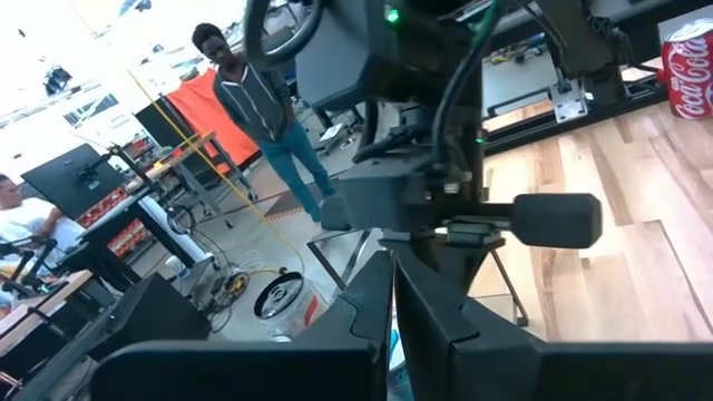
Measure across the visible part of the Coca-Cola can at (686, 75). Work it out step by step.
Actual size ≈ 12.7 cm
Edges: (686, 23), (686, 118)
Size in pixels = 118 - 23 = 95 px
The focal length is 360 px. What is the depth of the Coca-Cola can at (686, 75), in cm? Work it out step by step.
Depth = focal length × actual size / size in pixels = 360 × 12.7 / 95 = 48.1 cm
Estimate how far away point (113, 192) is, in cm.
290.5
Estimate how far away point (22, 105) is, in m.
4.003
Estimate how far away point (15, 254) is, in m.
2.497
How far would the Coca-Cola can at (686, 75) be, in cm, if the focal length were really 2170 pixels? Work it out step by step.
Depth = focal length × actual size / size in pixels = 2170 × 12.7 / 95 = 290.1 cm
